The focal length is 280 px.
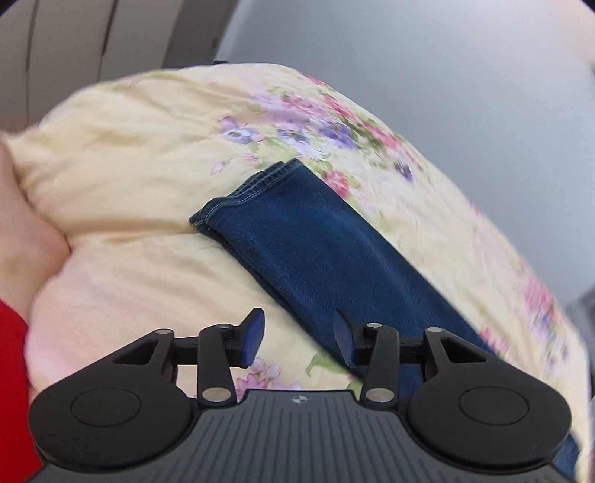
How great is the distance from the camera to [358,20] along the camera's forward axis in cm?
150.1

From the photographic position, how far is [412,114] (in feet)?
5.462

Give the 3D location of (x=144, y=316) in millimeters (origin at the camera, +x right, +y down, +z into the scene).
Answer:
(-111, 49, 174)

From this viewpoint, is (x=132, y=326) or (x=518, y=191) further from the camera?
(x=518, y=191)

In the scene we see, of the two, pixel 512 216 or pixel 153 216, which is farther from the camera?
pixel 512 216

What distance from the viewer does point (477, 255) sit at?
20.95 inches

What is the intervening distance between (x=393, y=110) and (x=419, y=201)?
154.2 centimetres

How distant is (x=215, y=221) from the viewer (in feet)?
0.795

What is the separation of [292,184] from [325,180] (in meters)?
0.094

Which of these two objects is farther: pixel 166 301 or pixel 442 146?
pixel 442 146

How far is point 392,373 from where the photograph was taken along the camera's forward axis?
7.0 centimetres

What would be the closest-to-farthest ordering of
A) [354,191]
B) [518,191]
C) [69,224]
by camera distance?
[69,224] → [354,191] → [518,191]

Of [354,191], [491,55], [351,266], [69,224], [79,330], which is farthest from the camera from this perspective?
[491,55]

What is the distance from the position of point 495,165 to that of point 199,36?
2.552 meters

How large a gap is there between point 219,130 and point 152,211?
0.644 ft

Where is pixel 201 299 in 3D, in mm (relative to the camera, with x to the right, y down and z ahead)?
(-75, 39, 203)

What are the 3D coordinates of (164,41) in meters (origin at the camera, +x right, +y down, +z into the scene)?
(-0.761, -1.178, 1.109)

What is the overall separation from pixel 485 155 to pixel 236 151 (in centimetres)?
183.5

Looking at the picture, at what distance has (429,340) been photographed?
8.6 centimetres

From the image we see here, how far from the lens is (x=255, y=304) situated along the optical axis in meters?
0.225

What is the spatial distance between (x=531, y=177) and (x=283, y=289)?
6.612 feet

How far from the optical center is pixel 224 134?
0.366m

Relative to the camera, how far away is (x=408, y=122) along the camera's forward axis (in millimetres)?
1704
